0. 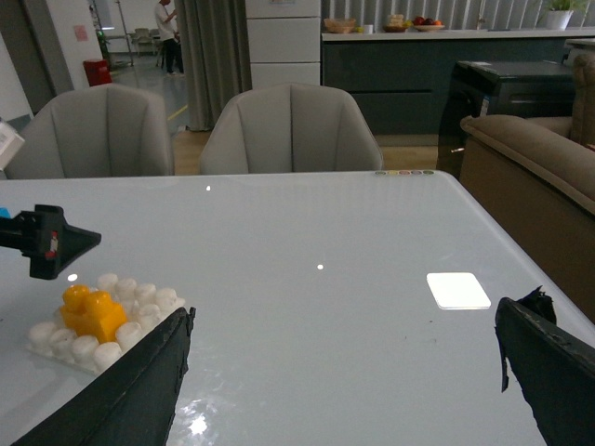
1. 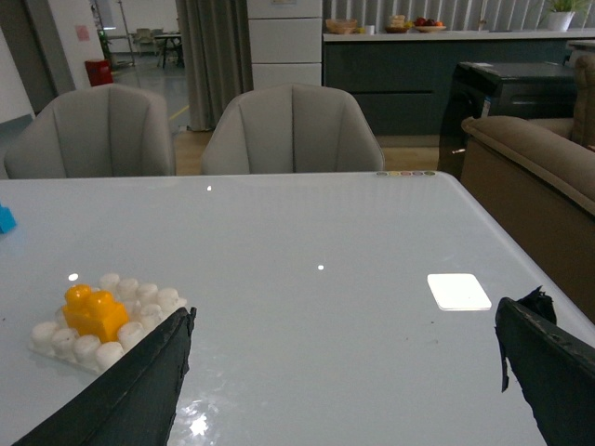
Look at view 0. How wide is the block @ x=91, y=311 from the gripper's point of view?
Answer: ~6.7 centimetres
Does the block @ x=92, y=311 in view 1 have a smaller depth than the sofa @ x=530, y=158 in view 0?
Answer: yes
